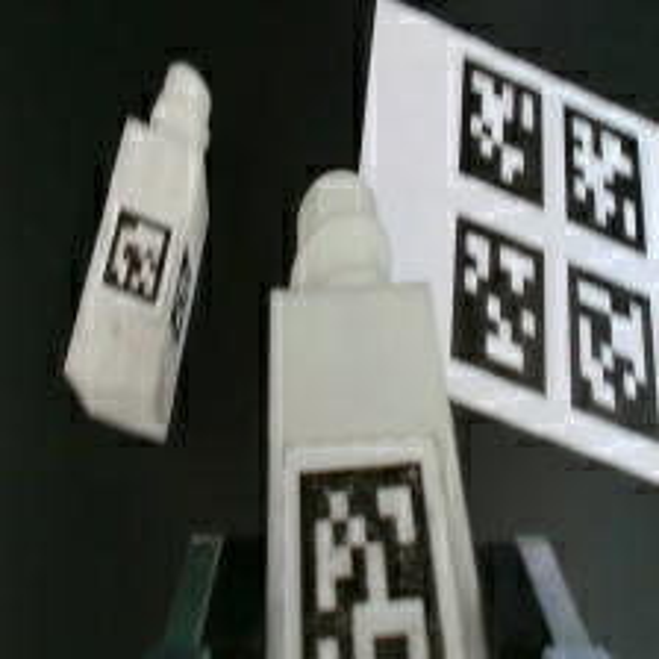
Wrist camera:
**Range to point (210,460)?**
190 millimeters

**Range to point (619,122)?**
278 millimeters

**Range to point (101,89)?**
220 millimeters

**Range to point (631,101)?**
284 millimeters

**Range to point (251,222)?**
218 millimeters

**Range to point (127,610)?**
173 millimeters

